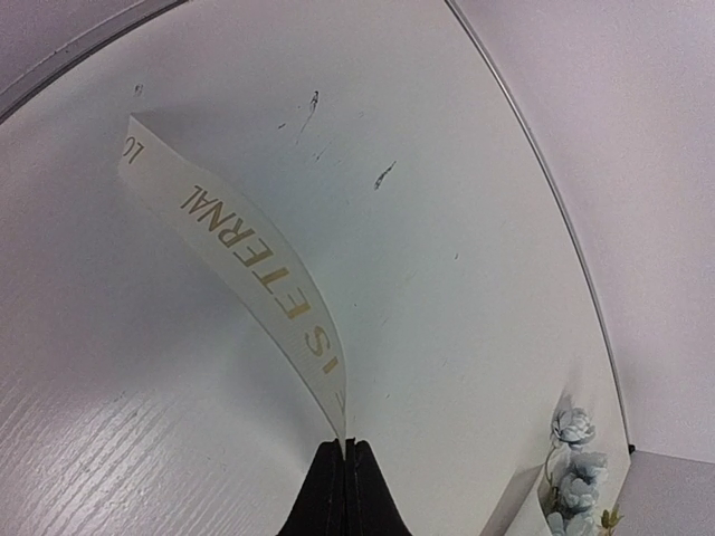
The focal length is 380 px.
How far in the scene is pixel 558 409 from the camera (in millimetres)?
371

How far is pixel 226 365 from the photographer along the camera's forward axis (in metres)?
0.173

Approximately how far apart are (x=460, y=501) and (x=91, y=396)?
289mm

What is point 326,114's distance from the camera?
0.689ft

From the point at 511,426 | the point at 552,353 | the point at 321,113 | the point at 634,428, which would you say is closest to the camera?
the point at 321,113

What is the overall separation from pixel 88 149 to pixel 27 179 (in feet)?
0.105

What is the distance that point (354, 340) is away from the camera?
0.706ft

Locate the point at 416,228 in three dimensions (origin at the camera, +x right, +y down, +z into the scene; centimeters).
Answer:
(4.4, -2.1, 24.5)

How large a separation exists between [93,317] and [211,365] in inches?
2.37

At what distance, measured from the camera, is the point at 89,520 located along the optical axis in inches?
4.89

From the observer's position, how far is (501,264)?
301 millimetres

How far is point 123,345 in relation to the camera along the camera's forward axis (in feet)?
0.477

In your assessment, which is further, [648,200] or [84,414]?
[648,200]

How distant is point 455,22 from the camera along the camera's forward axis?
289 millimetres

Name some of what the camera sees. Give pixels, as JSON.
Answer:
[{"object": "lettered cream ribbon", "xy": [258, 267]}]

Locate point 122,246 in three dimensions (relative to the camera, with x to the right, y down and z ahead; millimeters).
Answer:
(-99, -7, 147)

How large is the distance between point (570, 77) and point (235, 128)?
0.318m

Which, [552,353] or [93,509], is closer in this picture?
[93,509]
